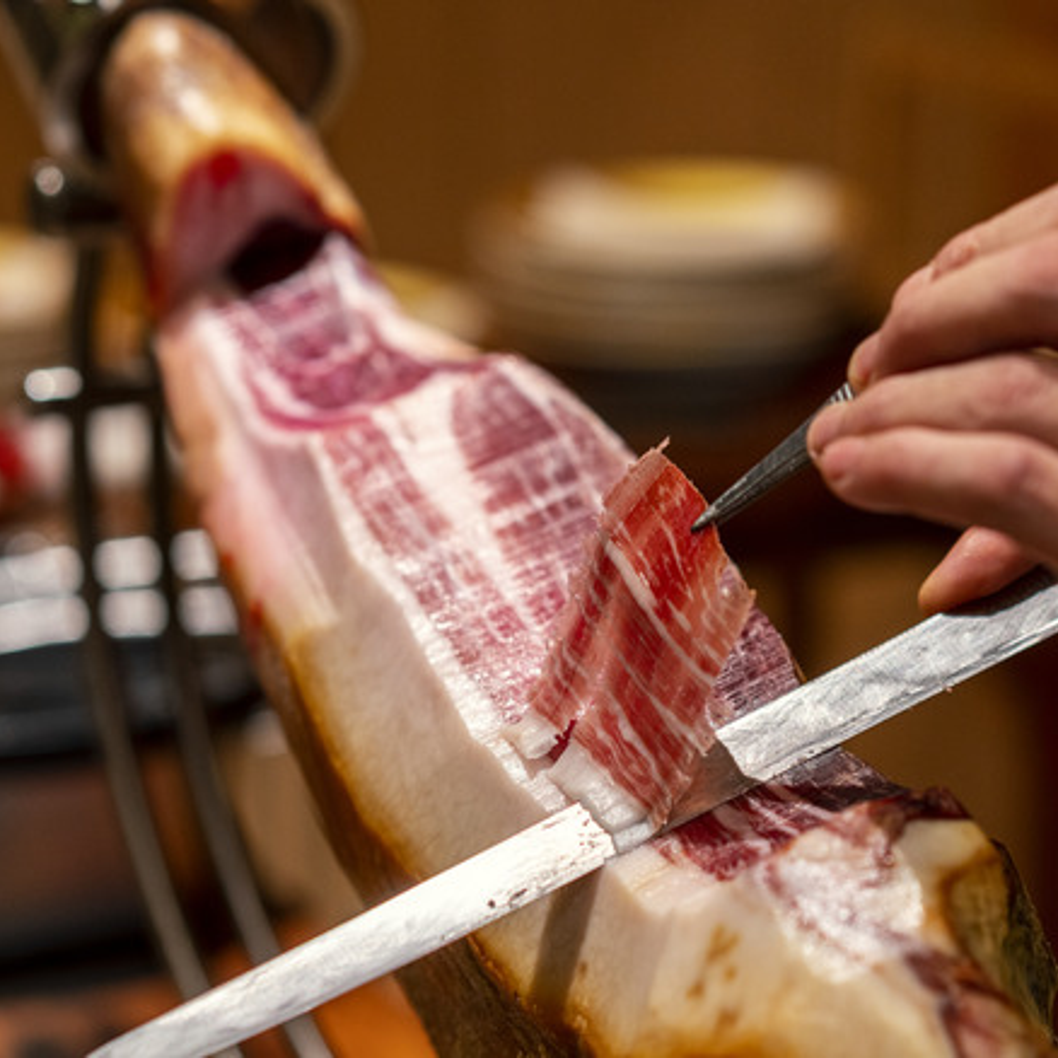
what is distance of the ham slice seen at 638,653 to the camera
569 millimetres
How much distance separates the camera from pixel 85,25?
808 millimetres
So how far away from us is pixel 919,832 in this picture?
557 millimetres
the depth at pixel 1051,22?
1614 millimetres
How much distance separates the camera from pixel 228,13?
824 millimetres
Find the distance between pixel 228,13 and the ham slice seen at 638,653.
323 millimetres
